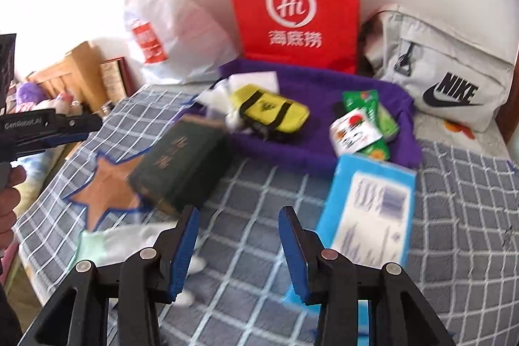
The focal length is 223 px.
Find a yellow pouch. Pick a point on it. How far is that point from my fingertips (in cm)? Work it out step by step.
Where the fingertips would meet: at (240, 216), depth ≈ 12.9 cm
Yellow pouch: at (270, 109), depth ≈ 31.1 cm
Forward = object depth - fingertip depth = 31.1 - 12.9 = 18.2 cm
Right of the fingertips ≈ 4.4 cm
Down from the fingertips ≈ -10.0 cm
Straight-line distance = sqrt(forward^2 + right^2 + down^2) = sqrt(18.2^2 + 4.4^2 + (-10.0)^2) = 21.2 cm
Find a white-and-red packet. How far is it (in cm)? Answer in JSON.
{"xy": [353, 131], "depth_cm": 27.2}
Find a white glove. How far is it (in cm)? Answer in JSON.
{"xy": [118, 241], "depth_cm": 24.1}
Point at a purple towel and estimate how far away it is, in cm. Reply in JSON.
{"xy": [325, 82], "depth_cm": 37.0}
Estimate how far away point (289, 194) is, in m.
0.259
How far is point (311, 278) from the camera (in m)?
0.066
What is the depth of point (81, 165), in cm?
36.1
